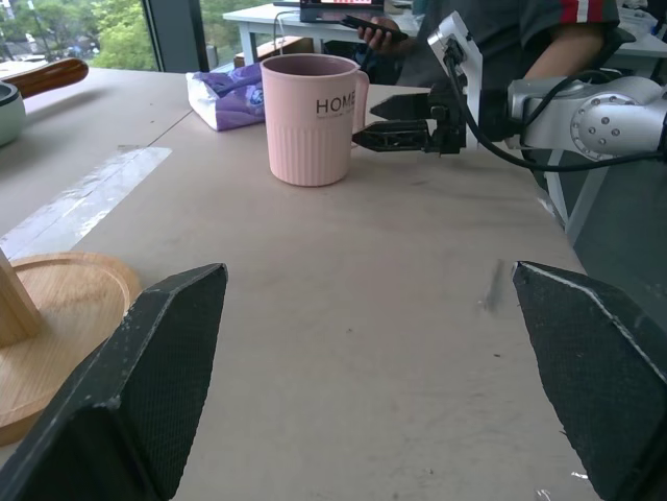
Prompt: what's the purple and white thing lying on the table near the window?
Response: it looks like a soft plastic packet, maybe of tissues or wipes.

Prompt: How far into the scene is the point at [69, 90], counting from the camera?
Response: Somewhere near 631 millimeters.

Prompt: How much distance lies between the person seen at [499, 30] and the mug seen at [312, 120], point to point?
Response: Looks like 646 millimeters.

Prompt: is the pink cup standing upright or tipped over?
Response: it's standing upright on the table.

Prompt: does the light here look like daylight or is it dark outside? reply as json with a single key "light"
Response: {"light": "daylight"}

